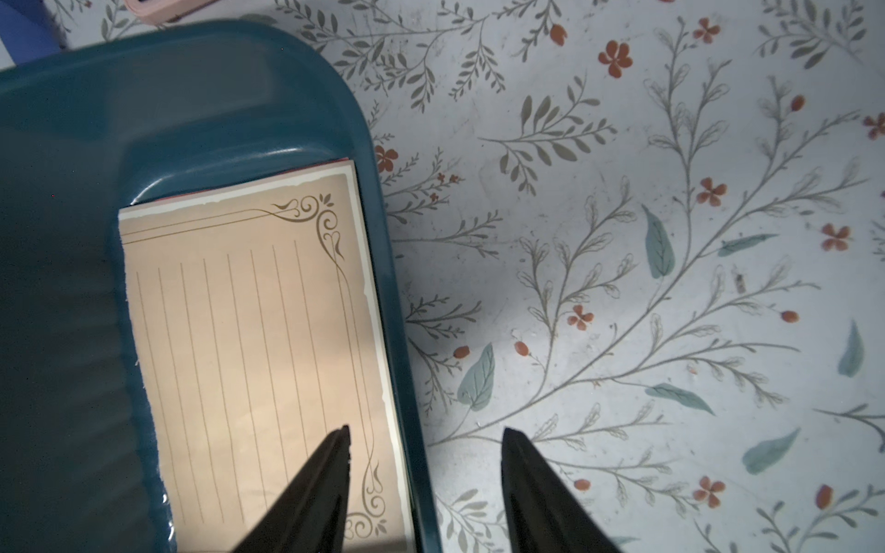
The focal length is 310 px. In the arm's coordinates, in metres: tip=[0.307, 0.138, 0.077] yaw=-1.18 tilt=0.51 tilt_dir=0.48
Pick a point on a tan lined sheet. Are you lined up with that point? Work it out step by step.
Tan lined sheet: at (259, 344)
Where the gripper would land: (437, 381)
Gap right in the picture ≈ -0.090 m
Gap up in the picture ≈ 0.019 m
Picture right, in the arm's axes = (cos(yaw), sin(yaw)) = (cos(-1.18), sin(-1.18)) = (0.381, -0.925)
Picture up, in the arm's axes = (-sin(yaw), cos(yaw)) = (0.925, 0.381)
Move = gap right × picture right + gap up × picture up = -0.090 × (0.381, -0.925) + 0.019 × (0.925, 0.381) = (-0.017, 0.090) m
Goal = tip + move = (0.307, 0.138) + (-0.017, 0.090) = (0.290, 0.228) m
Distance to move = √((-0.017)² + 0.090²) = 0.092 m
Lined up (within 0.02 m)? 0.092 ≥ 0.02, so no
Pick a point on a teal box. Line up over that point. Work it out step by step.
Teal box: at (191, 96)
Where the gripper would land: (437, 381)
Gap right in the picture ≈ -0.102 m
Gap up in the picture ≈ 0.120 m
Picture right, in the arm's axes = (cos(yaw), sin(yaw)) = (cos(-1.18), sin(-1.18)) = (0.381, -0.925)
Picture up, in the arm's axes = (-sin(yaw), cos(yaw)) = (0.925, 0.381)
Move = gap right × picture right + gap up × picture up = -0.102 × (0.381, -0.925) + 0.120 × (0.925, 0.381) = (0.072, 0.140) m
Goal = tip + move = (0.307, 0.138) + (0.072, 0.140) = (0.379, 0.278) m
Distance to move = √(0.072² + 0.140²) = 0.157 m
Lined up before the move (within 0.02 m)? 0.157 ≥ 0.02, so no
